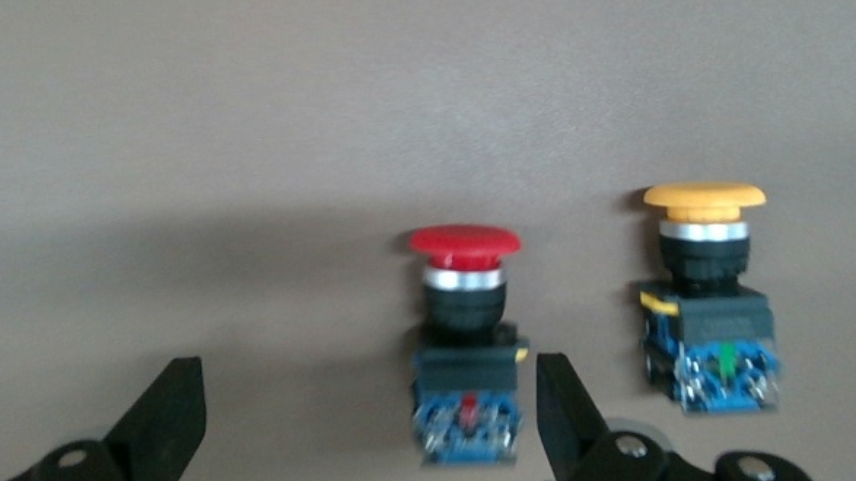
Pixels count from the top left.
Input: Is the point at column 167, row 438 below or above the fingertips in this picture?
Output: below
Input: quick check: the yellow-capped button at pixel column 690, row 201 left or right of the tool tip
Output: right
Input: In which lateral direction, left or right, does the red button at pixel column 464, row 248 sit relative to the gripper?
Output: right
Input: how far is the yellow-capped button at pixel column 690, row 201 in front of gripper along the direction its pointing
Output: about 3.2 centimetres
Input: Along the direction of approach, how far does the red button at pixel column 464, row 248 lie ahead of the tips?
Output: about 2.1 centimetres
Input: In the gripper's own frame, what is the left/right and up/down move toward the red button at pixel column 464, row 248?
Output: 2.9 centimetres right, 2.9 centimetres up
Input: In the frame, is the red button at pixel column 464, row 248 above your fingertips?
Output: yes
